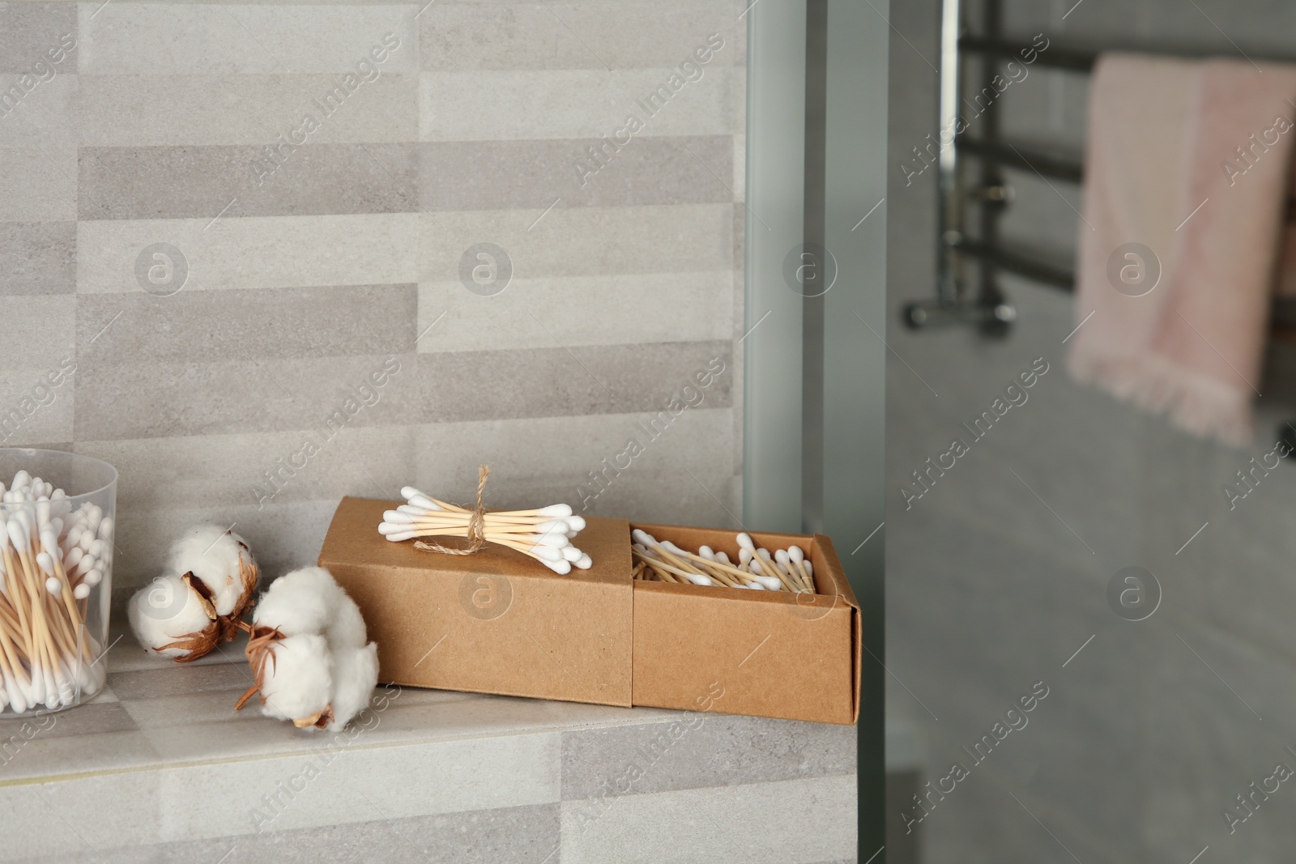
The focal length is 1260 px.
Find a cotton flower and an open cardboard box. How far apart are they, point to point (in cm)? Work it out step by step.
Cotton flower: pixel (310, 652), depth ≈ 40.3 cm
Open cardboard box: pixel (603, 622), depth ≈ 42.8 cm
Offset across the image ≈ 9.3 cm
Depth offset = 42.8 − 40.3 = 2.5 cm
Distance = √(offset across the image² + depth offset²) = √(9.3² + 2.5²) = 9.6 cm
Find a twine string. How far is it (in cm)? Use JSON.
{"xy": [472, 524], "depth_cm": 44.2}
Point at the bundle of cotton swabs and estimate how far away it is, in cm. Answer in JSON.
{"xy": [496, 527], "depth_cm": 44.2}
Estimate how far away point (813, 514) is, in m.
0.55
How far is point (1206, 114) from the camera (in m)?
0.46
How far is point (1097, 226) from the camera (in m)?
0.54
